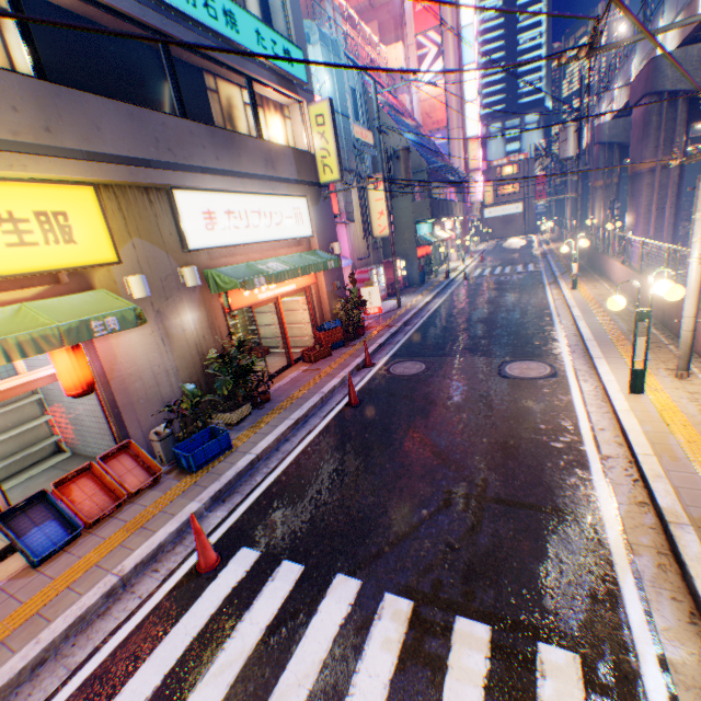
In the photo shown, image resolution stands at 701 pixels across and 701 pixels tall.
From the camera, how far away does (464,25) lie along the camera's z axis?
36.8 metres

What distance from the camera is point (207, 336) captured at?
8.53m

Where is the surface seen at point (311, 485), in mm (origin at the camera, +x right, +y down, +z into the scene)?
(-674, 2344, 6074)

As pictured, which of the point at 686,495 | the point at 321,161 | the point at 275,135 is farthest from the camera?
the point at 321,161

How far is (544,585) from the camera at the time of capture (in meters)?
3.85

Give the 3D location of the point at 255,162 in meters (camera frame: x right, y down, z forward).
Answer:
(-2.62, -5.19, 9.69)

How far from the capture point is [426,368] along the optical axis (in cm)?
1032

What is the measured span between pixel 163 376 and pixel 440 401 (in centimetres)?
621

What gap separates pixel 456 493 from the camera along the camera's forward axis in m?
5.37

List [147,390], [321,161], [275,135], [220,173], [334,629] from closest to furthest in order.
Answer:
[334,629] → [147,390] → [220,173] → [275,135] → [321,161]

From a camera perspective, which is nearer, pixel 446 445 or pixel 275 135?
pixel 446 445

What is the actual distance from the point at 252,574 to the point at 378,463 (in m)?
2.68

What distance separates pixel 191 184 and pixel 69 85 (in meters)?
2.38

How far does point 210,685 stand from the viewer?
11.3 feet

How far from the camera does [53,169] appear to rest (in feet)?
18.1

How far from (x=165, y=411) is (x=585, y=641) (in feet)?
25.0

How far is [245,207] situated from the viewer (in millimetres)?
9492

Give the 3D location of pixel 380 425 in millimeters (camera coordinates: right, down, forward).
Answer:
(657, 1636, 7641)

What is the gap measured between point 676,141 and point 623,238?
7.45 m

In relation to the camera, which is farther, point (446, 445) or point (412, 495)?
point (446, 445)

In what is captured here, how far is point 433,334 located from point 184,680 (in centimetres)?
1175

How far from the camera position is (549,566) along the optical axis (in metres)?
4.04

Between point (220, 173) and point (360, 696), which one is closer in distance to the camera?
point (360, 696)
